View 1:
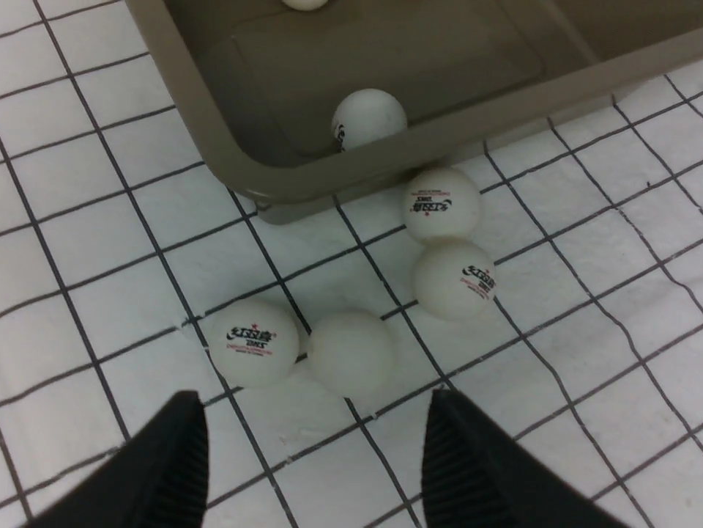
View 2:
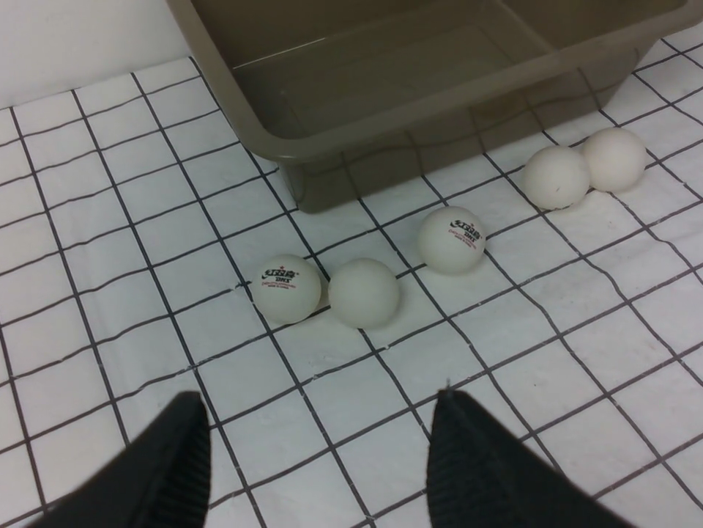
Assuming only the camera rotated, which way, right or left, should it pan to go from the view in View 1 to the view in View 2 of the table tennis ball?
left
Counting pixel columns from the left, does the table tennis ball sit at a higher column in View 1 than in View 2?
no
